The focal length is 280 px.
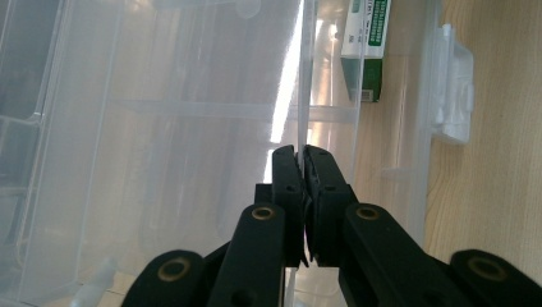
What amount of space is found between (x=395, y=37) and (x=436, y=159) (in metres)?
0.124

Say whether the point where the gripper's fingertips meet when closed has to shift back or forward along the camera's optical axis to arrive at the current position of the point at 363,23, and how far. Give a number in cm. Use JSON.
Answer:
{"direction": "forward", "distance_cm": 7.1}

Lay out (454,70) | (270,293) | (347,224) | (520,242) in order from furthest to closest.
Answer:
(520,242) > (454,70) > (347,224) > (270,293)

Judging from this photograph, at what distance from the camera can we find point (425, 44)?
174 millimetres

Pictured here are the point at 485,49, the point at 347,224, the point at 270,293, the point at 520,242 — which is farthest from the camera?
the point at 485,49

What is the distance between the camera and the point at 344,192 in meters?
0.079

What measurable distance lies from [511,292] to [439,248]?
0.216 m

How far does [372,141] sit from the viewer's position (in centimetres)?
26.5

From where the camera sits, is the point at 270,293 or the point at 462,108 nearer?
the point at 270,293

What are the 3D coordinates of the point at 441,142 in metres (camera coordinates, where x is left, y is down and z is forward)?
(-0.152, -0.009, 0.246)

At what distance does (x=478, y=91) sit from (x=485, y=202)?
9.6cm

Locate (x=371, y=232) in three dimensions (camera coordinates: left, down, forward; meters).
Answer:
(-0.023, 0.019, 0.065)

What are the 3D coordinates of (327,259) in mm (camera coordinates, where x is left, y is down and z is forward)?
(-17, 31, 81)

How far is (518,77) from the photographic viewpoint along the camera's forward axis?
0.234m

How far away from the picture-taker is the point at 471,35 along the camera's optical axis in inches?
9.87

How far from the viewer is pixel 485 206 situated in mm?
229

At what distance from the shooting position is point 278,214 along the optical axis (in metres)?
0.073

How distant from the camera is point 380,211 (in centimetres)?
7.3

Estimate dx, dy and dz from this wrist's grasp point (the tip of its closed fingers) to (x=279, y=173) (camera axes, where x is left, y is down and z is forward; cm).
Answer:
(0.7, -0.1, -2.1)

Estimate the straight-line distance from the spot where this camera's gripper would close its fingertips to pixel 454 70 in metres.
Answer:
0.154

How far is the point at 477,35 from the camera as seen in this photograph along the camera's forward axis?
24.9cm

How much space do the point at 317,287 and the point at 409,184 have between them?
0.126 meters

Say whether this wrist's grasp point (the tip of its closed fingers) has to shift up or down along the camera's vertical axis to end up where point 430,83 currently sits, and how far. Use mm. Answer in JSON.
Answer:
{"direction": "up", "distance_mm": 48}

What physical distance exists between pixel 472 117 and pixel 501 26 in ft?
0.281

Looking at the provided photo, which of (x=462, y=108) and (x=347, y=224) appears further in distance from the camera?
(x=462, y=108)

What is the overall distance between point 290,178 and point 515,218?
23.5 cm

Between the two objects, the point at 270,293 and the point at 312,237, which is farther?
the point at 312,237
